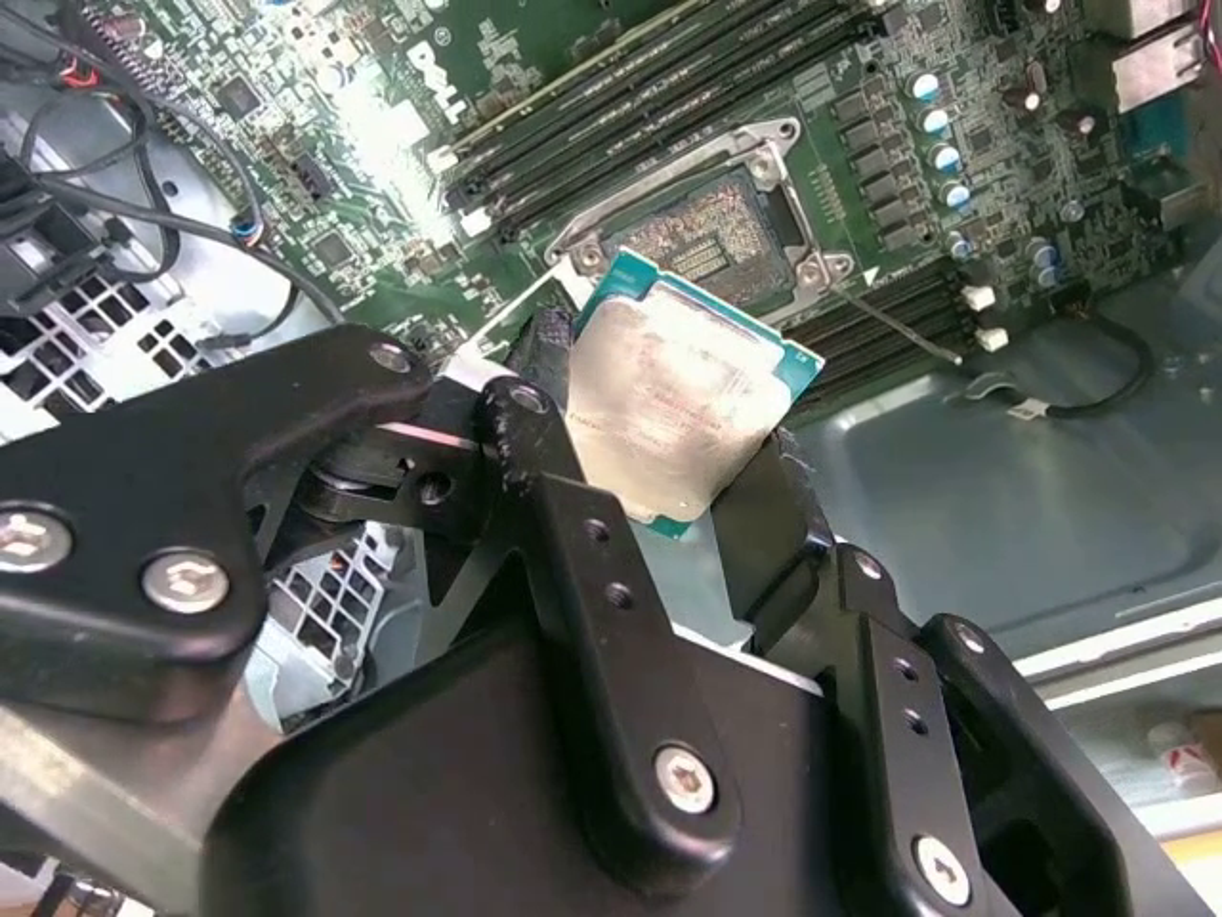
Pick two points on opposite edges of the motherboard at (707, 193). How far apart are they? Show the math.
Real size ≈ 32.6 cm
Opposite edges: (264, 193), (1205, 193)
Size in pixels = 1205 − 264 = 941 px
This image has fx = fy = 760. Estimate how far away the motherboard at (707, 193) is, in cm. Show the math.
Distance = focal length × real size / size in pixels = 760 × 32.6 / 941 = 26.3 cm
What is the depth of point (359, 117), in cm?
26.3
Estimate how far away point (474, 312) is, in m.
0.30
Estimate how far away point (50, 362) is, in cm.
26.0
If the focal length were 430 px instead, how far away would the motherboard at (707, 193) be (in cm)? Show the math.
Distance = focal length × real size / size in pixels = 430 × 32.6 / 941 = 14.9 cm
